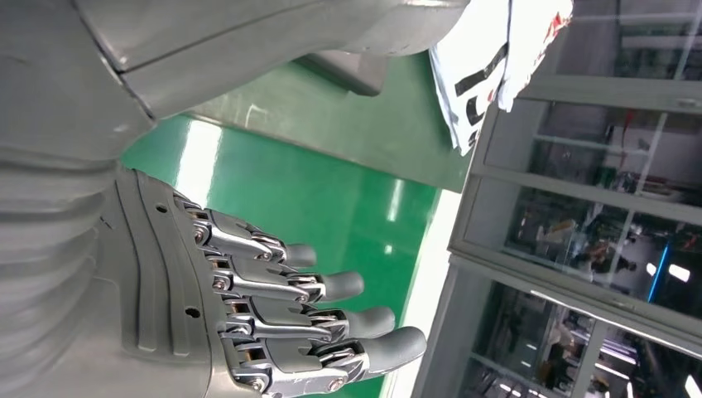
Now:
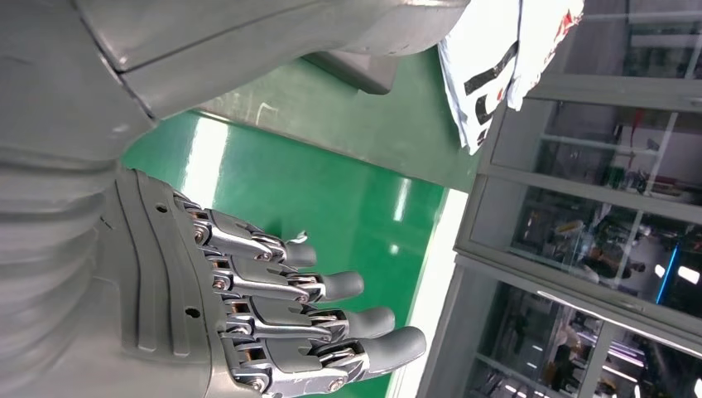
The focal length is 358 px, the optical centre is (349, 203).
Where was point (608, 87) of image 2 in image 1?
[599, 88]
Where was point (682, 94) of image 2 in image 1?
[671, 94]
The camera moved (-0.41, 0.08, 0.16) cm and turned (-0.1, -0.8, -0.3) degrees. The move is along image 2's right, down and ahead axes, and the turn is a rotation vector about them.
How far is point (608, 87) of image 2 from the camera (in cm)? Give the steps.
Match in image 1: (599, 88)
Lens distortion: small
Without the rotation = (599, 88) rotated by (0.1, 0.8, 0.3) degrees = (607, 87)
Parallax in x = 607 − 608 = -1 px, too small to triangulate
Estimated depth ≈ 192.1 cm
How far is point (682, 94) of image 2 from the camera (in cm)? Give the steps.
Match in image 1: (671, 94)
Lens distortion: small
Without the rotation = (671, 94) rotated by (0.1, 0.8, 0.3) degrees = (681, 94)
Parallax in x = 681 − 682 = -1 px, too small to triangulate
Estimated depth ≈ 173.7 cm
